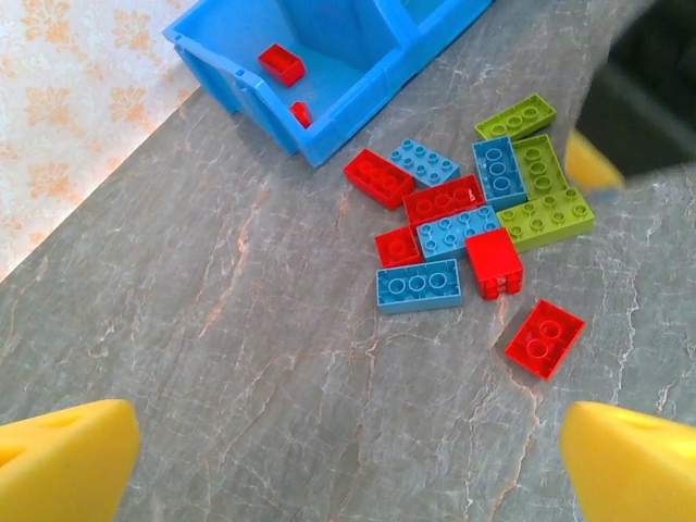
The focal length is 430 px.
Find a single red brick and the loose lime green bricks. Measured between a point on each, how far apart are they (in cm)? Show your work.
Single red brick: at (544, 338), depth: about 28.4 cm
Loose lime green bricks: at (544, 208), depth: about 33.1 cm
Offset in the image plane: about 9.6 cm
Depth offset = 33.1 - 28.4 = 4.7 cm
Straight-line distance = sqrt(offset in the image plane^2 + depth offset^2) = sqrt(9.6^2 + 4.7^2) = 10.7 cm
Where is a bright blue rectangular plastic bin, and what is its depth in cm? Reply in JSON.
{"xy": [359, 98], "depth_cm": 41.5}
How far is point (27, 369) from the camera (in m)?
0.46
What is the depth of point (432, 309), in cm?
34.1
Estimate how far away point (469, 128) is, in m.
0.42
